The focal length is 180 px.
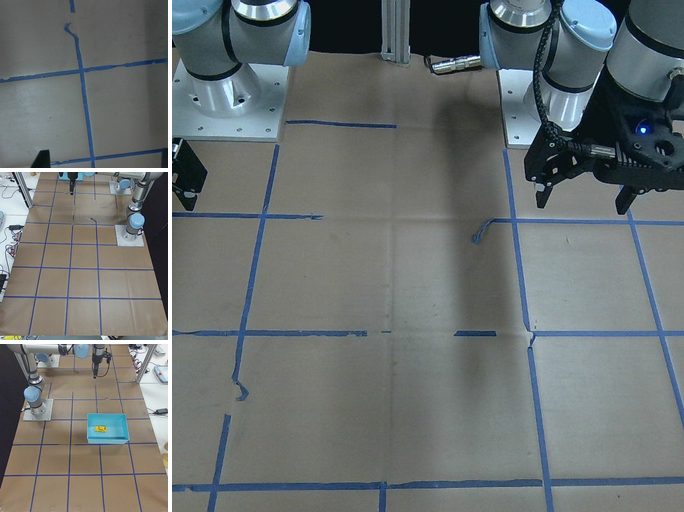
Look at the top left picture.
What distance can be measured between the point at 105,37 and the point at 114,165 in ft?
1.12

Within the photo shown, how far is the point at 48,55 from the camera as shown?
1.450ft

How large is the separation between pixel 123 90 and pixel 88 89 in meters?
0.09

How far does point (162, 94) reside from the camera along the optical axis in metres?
0.45

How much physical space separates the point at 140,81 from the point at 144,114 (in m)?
0.09

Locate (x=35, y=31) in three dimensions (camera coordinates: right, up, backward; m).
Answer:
(-0.112, 0.124, -0.432)

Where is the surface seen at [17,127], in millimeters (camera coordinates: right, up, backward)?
(-171, -112, -479)

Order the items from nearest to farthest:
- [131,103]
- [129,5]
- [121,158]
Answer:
[129,5], [131,103], [121,158]

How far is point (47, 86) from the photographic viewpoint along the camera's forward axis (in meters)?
0.46

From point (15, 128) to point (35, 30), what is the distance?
0.25 meters

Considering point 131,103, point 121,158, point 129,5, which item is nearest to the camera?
point 129,5

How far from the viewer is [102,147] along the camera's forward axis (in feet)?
1.59

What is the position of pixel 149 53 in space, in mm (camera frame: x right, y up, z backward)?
(157, 73, -436)

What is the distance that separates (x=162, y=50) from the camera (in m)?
0.43

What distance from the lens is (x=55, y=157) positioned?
0.49m

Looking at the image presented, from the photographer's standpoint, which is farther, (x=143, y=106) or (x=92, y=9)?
(x=143, y=106)

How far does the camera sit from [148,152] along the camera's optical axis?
48.6cm

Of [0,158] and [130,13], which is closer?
[130,13]

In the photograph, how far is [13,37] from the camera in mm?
435

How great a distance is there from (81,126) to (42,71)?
0.564 feet

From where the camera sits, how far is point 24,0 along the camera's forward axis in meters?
0.42

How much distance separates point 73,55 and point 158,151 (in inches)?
13.49

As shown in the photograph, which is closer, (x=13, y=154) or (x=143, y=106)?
(x=143, y=106)
